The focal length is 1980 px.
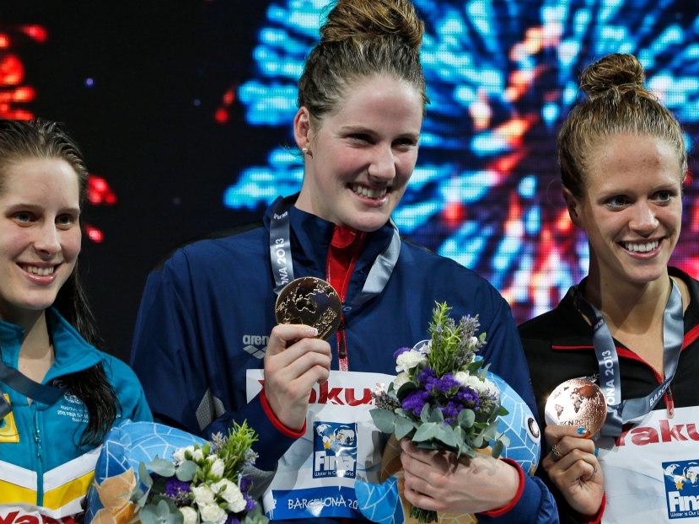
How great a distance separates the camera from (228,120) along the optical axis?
7.67 meters

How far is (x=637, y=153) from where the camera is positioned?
5.62 metres

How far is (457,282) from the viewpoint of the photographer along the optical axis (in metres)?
5.17

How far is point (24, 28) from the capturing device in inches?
293

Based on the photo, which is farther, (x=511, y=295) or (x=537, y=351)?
(x=511, y=295)

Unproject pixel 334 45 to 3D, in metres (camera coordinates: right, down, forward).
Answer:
(-0.04, -0.55, 5.07)

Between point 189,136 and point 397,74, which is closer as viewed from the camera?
point 397,74

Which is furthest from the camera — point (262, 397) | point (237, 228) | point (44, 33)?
point (44, 33)

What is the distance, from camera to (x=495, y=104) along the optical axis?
8.18 metres

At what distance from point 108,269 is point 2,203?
116 inches

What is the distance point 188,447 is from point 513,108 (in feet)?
14.6

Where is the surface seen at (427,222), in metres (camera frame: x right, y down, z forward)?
(0.32, -0.16, 8.09)

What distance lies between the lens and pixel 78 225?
15.6 ft

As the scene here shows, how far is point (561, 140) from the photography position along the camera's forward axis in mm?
6084

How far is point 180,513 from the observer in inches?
151

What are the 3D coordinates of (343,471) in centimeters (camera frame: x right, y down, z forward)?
(-1, 50, 471)

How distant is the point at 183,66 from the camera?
25.1 ft

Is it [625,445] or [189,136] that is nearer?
[625,445]

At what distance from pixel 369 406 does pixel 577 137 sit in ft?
4.78

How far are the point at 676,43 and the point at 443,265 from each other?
3460 mm

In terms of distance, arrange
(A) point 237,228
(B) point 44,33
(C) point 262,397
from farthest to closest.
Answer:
1. (B) point 44,33
2. (A) point 237,228
3. (C) point 262,397

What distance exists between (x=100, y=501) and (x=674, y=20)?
4.90 meters

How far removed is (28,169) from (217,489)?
1085mm
